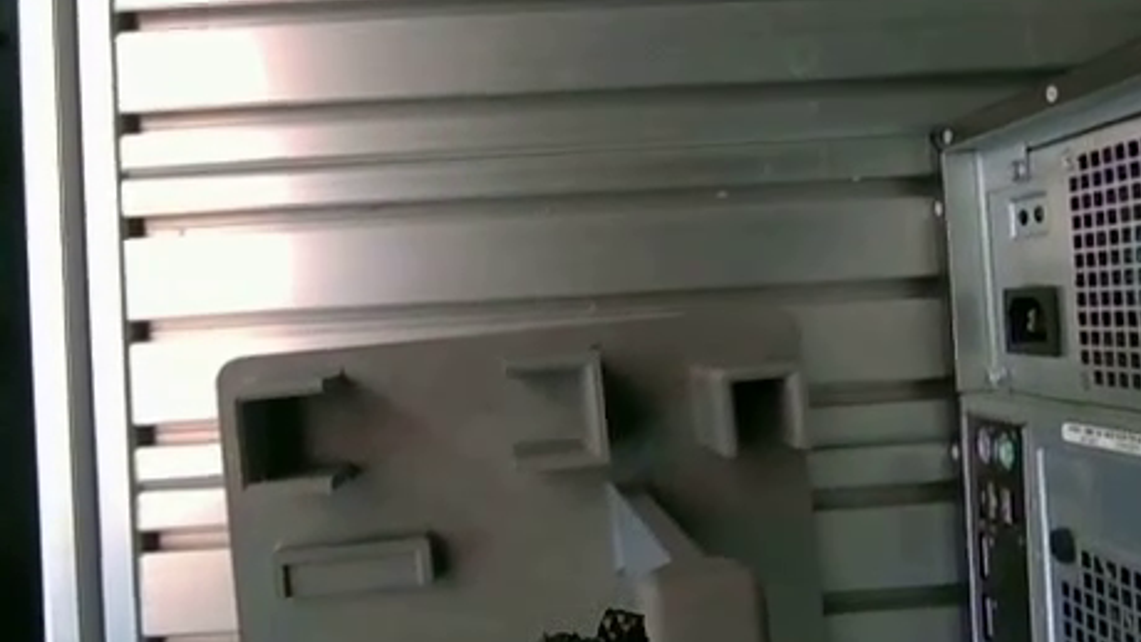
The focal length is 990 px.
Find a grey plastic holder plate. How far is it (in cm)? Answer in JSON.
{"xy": [430, 492], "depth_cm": 36.6}
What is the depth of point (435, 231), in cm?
37.5
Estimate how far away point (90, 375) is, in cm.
37.6
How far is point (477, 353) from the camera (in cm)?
36.8
